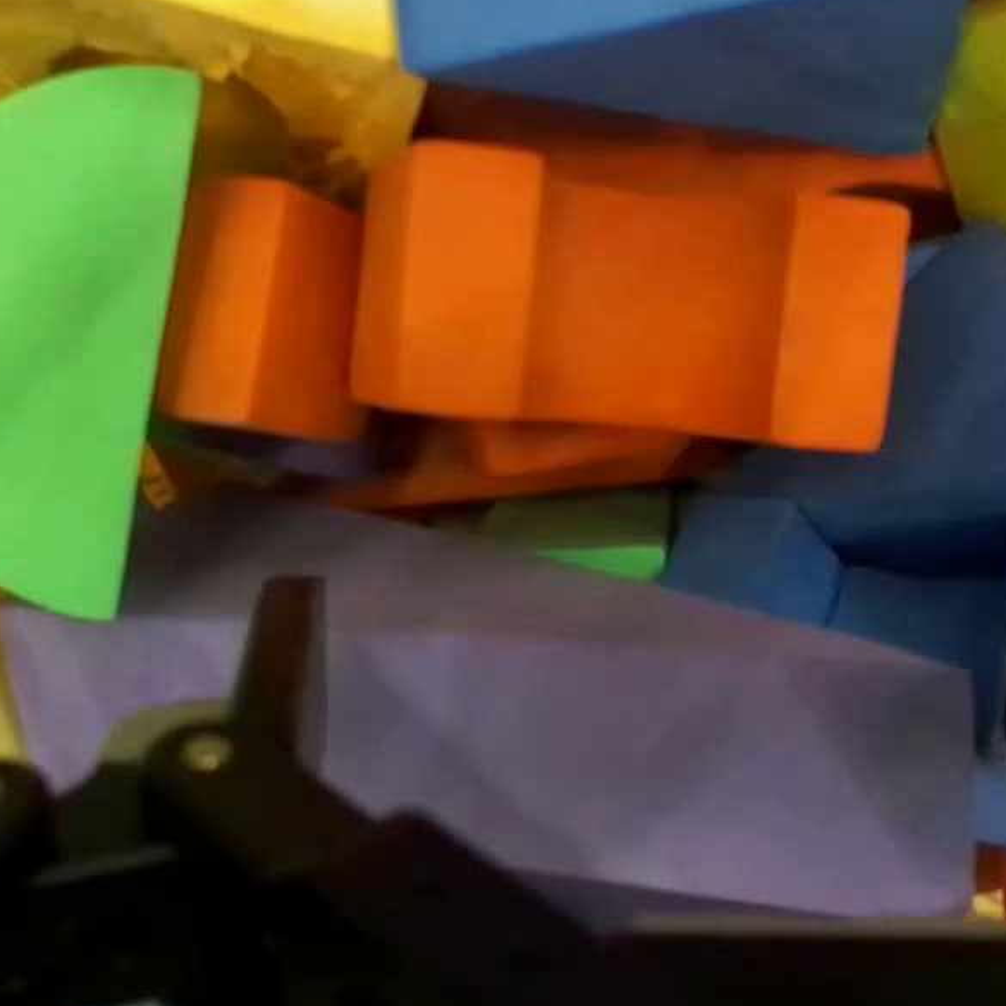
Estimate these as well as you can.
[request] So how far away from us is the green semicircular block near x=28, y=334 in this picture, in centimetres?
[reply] Maybe 17.4 cm.
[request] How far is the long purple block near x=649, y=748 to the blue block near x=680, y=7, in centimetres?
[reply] They're about 9.9 cm apart.
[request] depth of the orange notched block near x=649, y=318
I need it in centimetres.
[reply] Roughly 18.0 cm.
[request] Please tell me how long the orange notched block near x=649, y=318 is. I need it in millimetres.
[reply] It measures roughly 79 mm.
